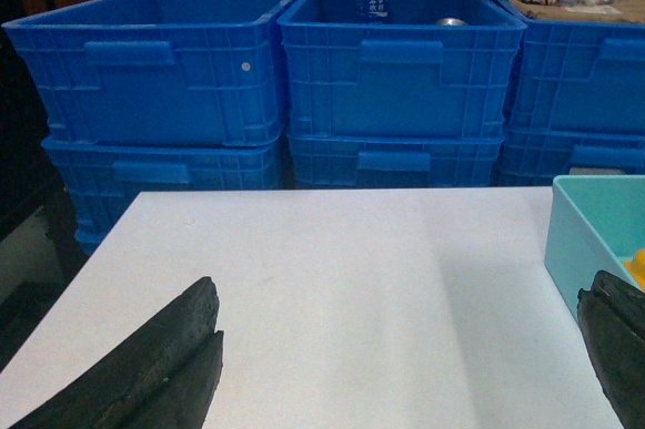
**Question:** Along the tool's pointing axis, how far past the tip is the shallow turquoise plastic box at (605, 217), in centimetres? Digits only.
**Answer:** 30.2

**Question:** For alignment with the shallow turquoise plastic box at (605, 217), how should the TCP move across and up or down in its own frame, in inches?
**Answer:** 9.5 right; 7.8 down

